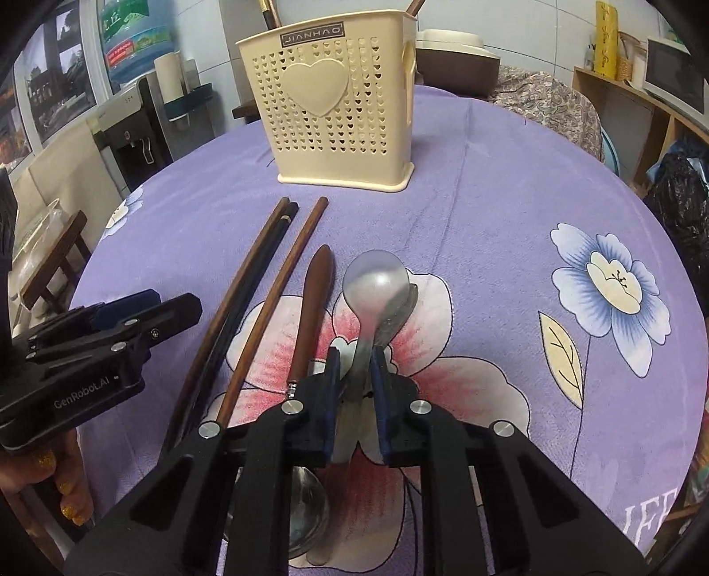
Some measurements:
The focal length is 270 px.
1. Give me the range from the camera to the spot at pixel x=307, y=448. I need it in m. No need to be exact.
0.06 metres
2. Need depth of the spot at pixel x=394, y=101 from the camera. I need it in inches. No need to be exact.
6 inches
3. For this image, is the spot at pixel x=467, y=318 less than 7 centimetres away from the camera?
No
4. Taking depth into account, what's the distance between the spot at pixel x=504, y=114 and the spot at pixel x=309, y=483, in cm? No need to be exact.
57 centimetres
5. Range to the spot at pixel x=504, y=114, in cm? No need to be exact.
37 centimetres
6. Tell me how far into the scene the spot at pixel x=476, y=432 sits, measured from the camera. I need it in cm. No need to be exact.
7 centimetres
